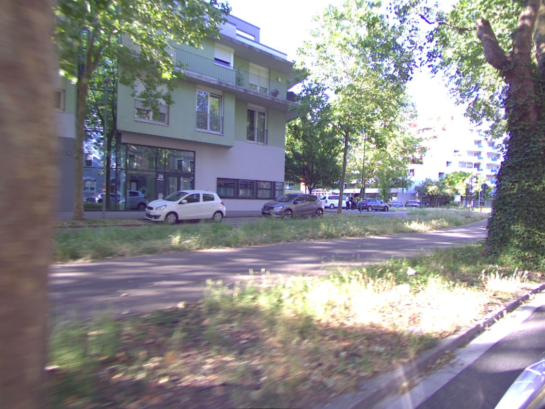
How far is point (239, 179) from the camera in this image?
28279 mm

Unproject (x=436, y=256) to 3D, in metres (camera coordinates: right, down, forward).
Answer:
(3.52, 1.06, 7.35)

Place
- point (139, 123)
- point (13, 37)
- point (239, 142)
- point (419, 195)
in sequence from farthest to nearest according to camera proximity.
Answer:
point (419, 195) > point (239, 142) > point (139, 123) > point (13, 37)

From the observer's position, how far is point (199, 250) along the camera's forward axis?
7.11 m

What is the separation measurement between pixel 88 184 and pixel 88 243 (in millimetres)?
48455

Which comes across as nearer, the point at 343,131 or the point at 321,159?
the point at 343,131

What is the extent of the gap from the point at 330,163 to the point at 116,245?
27.4 metres

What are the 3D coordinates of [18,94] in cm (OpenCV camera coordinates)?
(-119, -49, 155)

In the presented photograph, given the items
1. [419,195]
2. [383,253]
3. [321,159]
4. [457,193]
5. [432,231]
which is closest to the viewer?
[383,253]

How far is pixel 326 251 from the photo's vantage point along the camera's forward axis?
25.0 ft

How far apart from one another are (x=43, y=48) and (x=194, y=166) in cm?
2070

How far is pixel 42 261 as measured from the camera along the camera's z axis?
5.39 meters

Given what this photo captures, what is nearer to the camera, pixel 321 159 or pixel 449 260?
pixel 449 260

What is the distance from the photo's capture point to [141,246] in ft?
21.9

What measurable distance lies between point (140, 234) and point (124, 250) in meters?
1.77

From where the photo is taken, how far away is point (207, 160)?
22.6m

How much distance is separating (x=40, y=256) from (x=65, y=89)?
481 centimetres

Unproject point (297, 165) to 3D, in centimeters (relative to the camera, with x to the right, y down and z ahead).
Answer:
(242, -368, 3292)

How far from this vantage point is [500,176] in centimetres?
793

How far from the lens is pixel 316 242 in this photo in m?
9.03

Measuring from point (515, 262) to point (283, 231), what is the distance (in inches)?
209

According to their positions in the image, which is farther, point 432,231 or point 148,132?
point 148,132

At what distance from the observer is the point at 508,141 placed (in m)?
8.11
